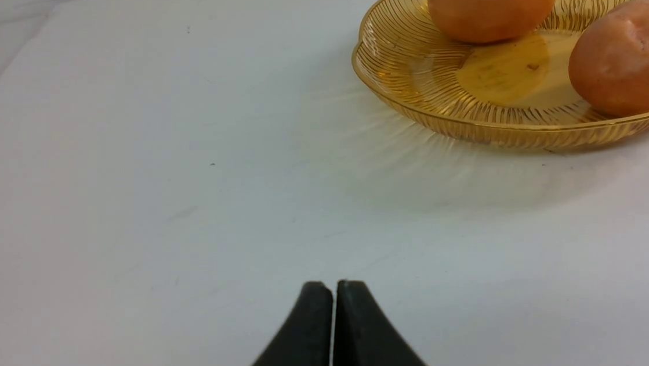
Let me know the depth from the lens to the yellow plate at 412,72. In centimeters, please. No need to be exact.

40

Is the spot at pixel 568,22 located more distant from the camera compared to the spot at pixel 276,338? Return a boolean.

True

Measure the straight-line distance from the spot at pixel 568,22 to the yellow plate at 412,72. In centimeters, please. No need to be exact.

13

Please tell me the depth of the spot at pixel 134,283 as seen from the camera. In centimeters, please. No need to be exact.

30

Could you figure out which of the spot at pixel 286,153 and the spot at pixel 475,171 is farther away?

spot at pixel 286,153

